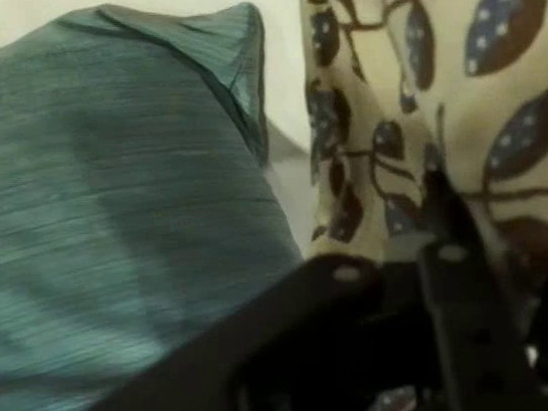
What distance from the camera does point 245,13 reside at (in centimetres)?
34.1

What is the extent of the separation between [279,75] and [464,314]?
0.890ft

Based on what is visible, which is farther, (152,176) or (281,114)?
(281,114)

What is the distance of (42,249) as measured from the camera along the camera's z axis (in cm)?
27.8

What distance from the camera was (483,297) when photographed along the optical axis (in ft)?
0.355

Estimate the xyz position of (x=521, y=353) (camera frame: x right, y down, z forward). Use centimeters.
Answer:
(3.2, 1.9, 9.4)

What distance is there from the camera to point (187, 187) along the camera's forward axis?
303mm

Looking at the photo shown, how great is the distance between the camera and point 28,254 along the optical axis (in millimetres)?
277

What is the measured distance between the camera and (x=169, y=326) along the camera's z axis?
27.3cm

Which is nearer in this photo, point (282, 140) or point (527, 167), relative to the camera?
point (527, 167)

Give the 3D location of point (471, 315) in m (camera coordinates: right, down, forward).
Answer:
(0.027, 0.015, 0.102)

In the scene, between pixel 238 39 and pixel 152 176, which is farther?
pixel 238 39

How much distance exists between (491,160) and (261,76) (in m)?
0.251

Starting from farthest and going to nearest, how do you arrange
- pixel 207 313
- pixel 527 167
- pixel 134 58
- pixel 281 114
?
pixel 281 114 > pixel 134 58 > pixel 207 313 > pixel 527 167

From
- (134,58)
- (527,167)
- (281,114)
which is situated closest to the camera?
(527,167)

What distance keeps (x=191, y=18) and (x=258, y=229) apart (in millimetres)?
108

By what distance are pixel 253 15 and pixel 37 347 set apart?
0.566ft

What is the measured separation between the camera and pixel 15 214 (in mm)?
283

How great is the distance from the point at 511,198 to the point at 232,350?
51 mm

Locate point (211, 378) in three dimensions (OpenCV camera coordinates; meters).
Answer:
(-0.008, 0.022, 0.099)

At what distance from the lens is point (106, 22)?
0.336m

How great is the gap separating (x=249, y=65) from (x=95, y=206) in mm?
105

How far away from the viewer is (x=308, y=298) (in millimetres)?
114
